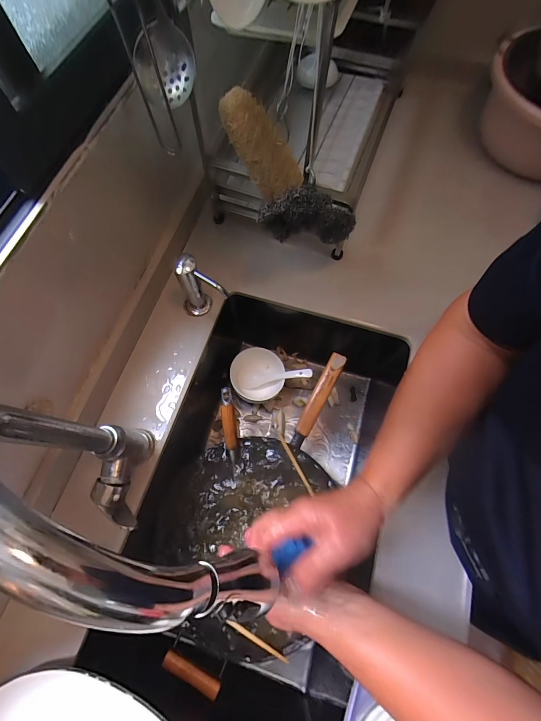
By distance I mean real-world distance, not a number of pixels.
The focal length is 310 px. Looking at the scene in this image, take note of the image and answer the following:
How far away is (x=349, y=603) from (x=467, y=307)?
0.333 meters

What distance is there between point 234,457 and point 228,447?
25 millimetres

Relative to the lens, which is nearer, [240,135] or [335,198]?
[240,135]

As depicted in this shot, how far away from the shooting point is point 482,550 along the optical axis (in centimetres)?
32.7

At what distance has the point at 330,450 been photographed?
2.276ft

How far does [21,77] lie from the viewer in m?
0.310

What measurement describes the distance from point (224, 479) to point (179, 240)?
47.3 centimetres

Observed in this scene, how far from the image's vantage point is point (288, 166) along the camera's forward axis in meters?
0.422

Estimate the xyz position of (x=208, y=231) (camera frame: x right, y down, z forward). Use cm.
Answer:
(-12.3, -25.5, 62.0)

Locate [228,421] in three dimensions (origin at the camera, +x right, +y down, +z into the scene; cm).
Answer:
(-7.8, 11.5, 58.6)

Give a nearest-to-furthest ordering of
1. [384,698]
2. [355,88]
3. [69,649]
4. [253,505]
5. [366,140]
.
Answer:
[384,698] → [69,649] → [253,505] → [366,140] → [355,88]

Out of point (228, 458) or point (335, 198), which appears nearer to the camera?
point (335, 198)

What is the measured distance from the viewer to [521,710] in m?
0.235

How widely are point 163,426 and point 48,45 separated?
47.1 centimetres

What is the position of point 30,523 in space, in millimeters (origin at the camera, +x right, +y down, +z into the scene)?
(-103, 70, 134)

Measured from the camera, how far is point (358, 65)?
28.81 inches

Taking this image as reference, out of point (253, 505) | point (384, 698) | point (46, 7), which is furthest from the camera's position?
point (253, 505)

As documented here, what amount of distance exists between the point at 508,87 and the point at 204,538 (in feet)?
3.325

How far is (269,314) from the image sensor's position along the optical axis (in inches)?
29.46

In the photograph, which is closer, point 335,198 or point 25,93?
point 25,93

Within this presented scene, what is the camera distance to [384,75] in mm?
739

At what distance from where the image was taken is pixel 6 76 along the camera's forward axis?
0.943 ft

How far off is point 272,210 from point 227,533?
0.536m
